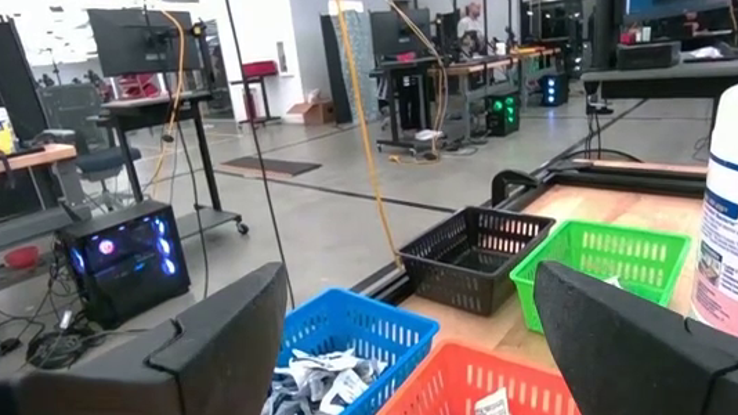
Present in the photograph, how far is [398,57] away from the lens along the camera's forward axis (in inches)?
152.14

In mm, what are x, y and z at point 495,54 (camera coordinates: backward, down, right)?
(-3951, -1360, 1124)

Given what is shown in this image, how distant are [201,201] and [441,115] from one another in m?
2.051

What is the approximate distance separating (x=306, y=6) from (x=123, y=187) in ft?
10.697

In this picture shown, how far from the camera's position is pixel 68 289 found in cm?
208.6

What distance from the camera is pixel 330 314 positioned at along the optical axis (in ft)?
1.230

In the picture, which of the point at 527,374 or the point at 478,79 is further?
the point at 478,79

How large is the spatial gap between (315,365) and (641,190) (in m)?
0.574

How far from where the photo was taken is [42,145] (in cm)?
187.9

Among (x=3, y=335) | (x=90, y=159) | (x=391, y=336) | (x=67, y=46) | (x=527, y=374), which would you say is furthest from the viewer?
(x=67, y=46)

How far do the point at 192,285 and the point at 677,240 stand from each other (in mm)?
2066

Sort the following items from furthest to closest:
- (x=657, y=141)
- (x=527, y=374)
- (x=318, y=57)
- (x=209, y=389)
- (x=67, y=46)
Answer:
(x=318, y=57) → (x=67, y=46) → (x=657, y=141) → (x=527, y=374) → (x=209, y=389)

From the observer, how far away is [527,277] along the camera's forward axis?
1.254ft

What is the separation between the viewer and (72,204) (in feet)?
6.815

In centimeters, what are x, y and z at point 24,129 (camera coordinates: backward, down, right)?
(-277.8, -49.3, -218.1)

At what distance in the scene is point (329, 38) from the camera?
198.34 inches

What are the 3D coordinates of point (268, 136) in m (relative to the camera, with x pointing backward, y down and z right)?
(-5.051, -0.807, -1.137)

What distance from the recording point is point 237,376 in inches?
3.05

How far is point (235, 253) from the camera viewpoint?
2.376 m

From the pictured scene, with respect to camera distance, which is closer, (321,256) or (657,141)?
(321,256)

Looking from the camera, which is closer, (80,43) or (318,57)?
(80,43)

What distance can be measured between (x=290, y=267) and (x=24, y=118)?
2.072m

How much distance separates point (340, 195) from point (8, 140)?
5.972ft
